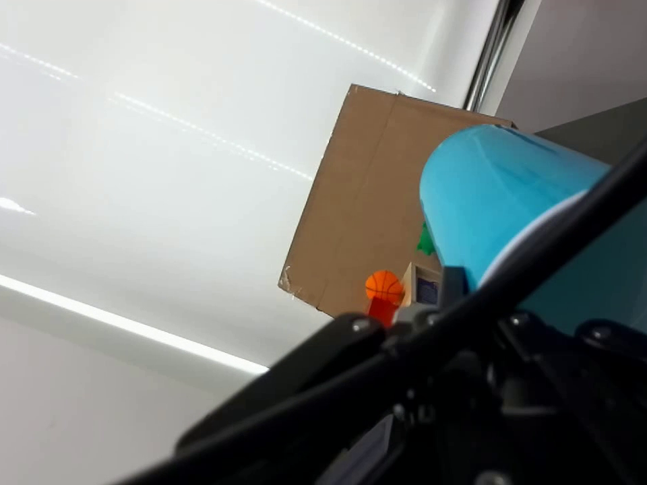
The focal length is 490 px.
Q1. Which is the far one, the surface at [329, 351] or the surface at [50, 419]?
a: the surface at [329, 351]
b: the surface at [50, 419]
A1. b

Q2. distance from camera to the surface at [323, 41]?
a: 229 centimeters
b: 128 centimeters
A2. b

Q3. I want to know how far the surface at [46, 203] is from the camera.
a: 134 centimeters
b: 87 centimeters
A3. a

